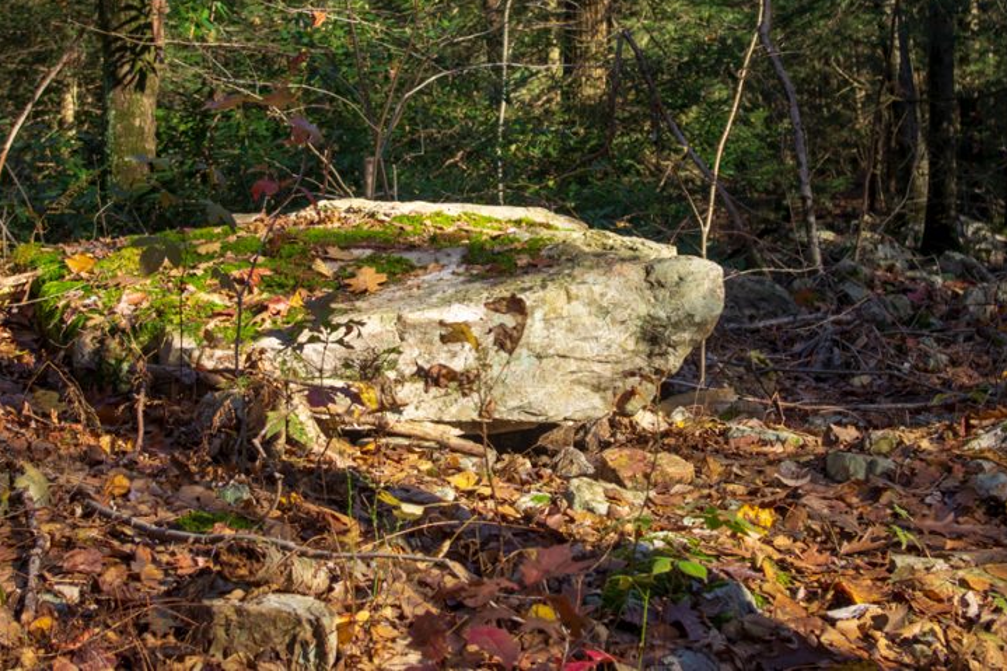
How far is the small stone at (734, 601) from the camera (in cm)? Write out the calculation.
Edge pixels: (702, 606), (758, 606)
True size: about 17.9 cm
Size in pixels = 758 - 702 = 56 px
Focal length: about 1100 px
Distance from the camera = focal length * true size / size in pixels = 1100 * 17.9 / 56 = 351.6 cm
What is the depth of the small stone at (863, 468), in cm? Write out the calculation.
Edge pixels: (824, 463), (893, 472)
True size: about 31.2 cm
Size in pixels = sqrt((893 - 824)^2 + (472 - 463)^2) = 70 px
Distance from the camera = focal length * true size / size in pixels = 1100 * 31.2 / 70 = 490.3 cm
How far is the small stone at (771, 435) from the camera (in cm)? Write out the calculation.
Edge pixels: (727, 430), (807, 442)
True size: about 39.1 cm
Size in pixels = sqrt((807 - 727)^2 + (442 - 430)^2) = 81 px
Distance from the camera = focal length * true size / size in pixels = 1100 * 39.1 / 81 = 531.0 cm
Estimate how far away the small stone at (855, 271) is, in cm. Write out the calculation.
Edge pixels: (830, 268), (875, 276)
True size: about 37.6 cm
Size in pixels = sqrt((875 - 830)^2 + (276 - 268)^2) = 46 px
Distance from the camera = focal length * true size / size in pixels = 1100 * 37.6 / 46 = 899.1 cm
